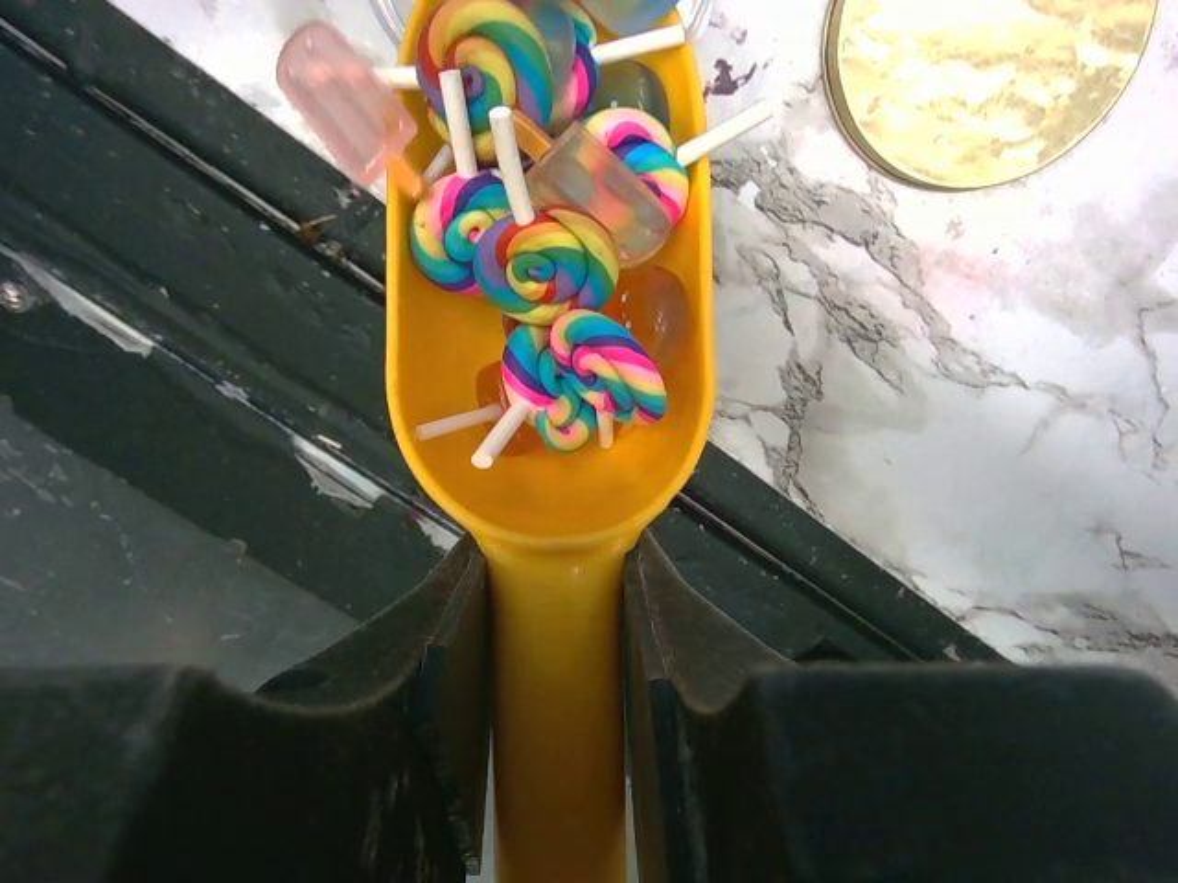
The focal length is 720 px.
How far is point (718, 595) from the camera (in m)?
0.289
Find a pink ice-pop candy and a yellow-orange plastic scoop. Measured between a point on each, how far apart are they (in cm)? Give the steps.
Pink ice-pop candy: pixel (350, 109), depth ≈ 12.2 cm
Yellow-orange plastic scoop: pixel (554, 519), depth ≈ 12.3 cm
Gap in the image plane ≈ 7.8 cm
Depth gap = 12.3 - 12.2 = 0.1 cm
Straight-line distance = √(gap in the image plane² + depth gap²) = √(7.8² + 0.1²) = 7.8 cm
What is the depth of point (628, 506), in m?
0.124
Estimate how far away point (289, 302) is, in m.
0.253
